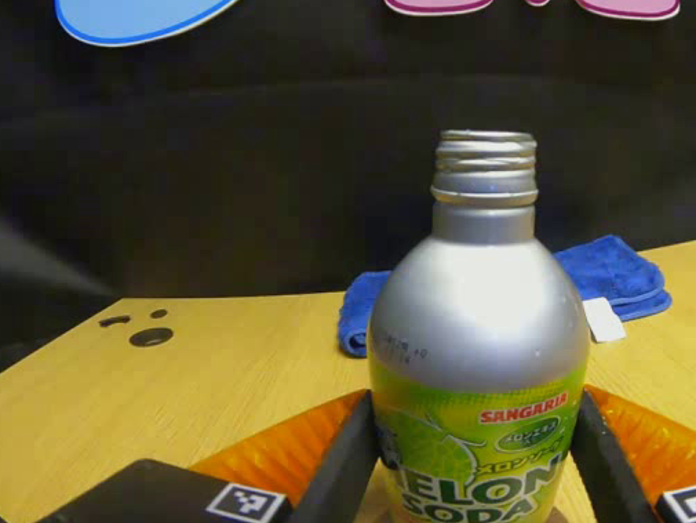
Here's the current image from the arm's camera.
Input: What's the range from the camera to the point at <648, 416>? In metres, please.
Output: about 0.102 metres
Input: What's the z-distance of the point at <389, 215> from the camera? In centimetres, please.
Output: about 46.6 centimetres
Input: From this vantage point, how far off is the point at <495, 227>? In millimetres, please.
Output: about 99 millimetres
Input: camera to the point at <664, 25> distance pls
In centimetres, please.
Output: about 33.2 centimetres
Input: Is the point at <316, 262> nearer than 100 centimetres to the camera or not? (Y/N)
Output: Y
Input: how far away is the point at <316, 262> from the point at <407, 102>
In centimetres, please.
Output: about 22.2 centimetres
